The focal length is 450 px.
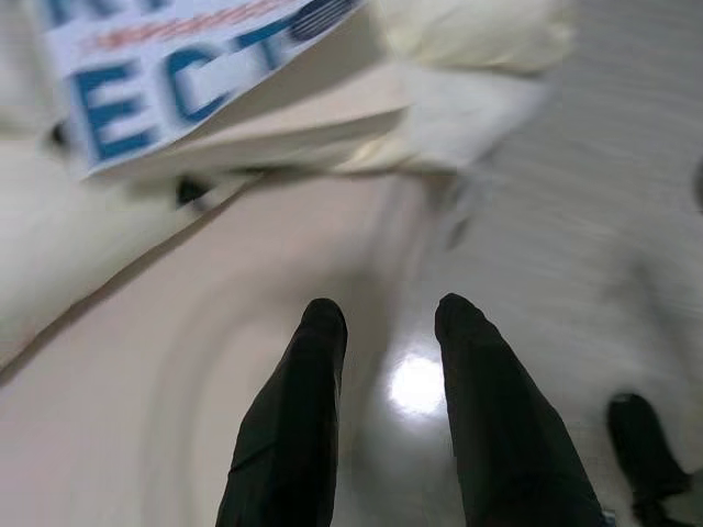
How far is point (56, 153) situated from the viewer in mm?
185

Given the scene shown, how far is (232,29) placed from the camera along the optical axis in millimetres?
172

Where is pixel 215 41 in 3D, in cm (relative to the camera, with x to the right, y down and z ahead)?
(-5.3, -8.5, 17.0)

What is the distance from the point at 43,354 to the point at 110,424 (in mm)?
58

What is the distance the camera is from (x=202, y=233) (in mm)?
255

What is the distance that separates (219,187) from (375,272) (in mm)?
100

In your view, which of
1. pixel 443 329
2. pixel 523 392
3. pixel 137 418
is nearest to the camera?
pixel 523 392

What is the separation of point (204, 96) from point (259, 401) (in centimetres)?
13.6

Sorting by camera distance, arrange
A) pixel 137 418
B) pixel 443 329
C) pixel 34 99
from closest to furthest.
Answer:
pixel 443 329
pixel 34 99
pixel 137 418

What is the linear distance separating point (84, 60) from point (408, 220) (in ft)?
0.592

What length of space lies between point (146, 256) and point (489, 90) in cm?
21.3

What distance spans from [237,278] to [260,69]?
0.372 feet

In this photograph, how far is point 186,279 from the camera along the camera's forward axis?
0.820 feet

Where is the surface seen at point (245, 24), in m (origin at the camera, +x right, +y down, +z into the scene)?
(-0.042, -0.093, 0.173)

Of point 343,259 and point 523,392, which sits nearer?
point 523,392

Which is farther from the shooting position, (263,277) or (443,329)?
(263,277)

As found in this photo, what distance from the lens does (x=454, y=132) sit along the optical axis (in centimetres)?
25.2

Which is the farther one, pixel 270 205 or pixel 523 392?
pixel 270 205

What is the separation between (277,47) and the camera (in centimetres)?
17.3

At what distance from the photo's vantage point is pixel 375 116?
23.3 cm

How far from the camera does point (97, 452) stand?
0.795 feet

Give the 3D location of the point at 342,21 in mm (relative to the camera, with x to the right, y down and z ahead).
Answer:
(-5, -98, 180)

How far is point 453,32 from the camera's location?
22.7cm
